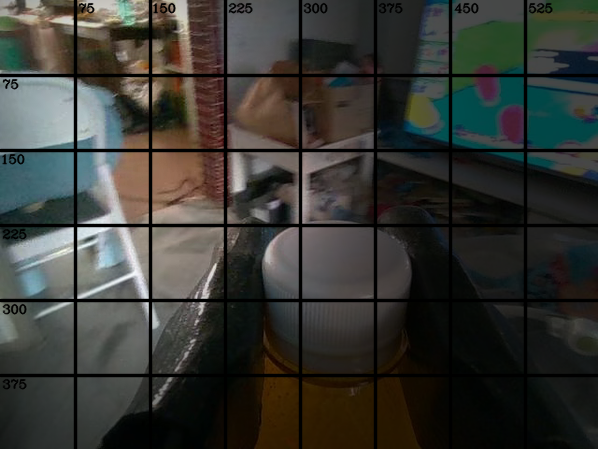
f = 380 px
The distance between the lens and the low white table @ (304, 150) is 133.6 cm.
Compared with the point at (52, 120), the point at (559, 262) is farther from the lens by 18.6 cm.
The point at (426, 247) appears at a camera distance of 7.6 cm.
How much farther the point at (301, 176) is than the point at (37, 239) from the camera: 51.6 cm.
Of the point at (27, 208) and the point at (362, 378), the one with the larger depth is the point at (27, 208).
